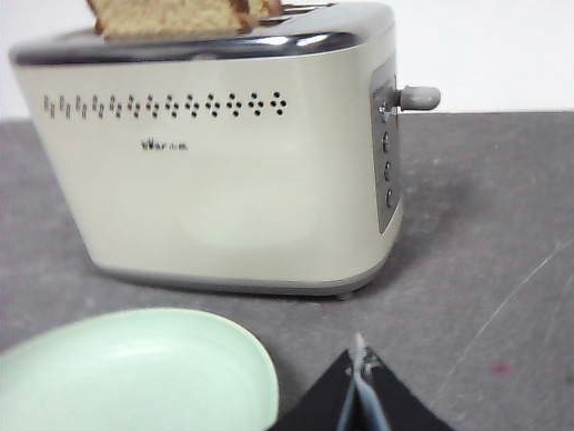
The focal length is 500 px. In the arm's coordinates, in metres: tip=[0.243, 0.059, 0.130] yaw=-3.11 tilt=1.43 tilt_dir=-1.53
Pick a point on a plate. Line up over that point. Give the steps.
Plate: at (128, 383)
Spot straight below the gripper: below the image
Offset right in the image ≈ -0.150 m
Offset up in the image ≈ 0.130 m
Image right, in the arm's axes = (cos(yaw), sin(yaw)) = (cos(-3.11), sin(-3.11)) = (-1.000, -0.032)
Image up, in the arm's axes = (-sin(yaw), cos(yaw)) = (0.032, -1.000)
Move = offset right * image right + offset up * image up = -0.150 * (-1.000, -0.032) + 0.130 * (0.032, -1.000) = (0.154, -0.125) m
Goal = tip + move = (0.243, 0.059) + (0.154, -0.125) = (0.397, -0.066) m
Length of the move = sqrt(0.154^2 + (-0.125)^2) = 0.198 m
Lined up before the move (within 0.02 m)? 0.198 >= 0.02, so no
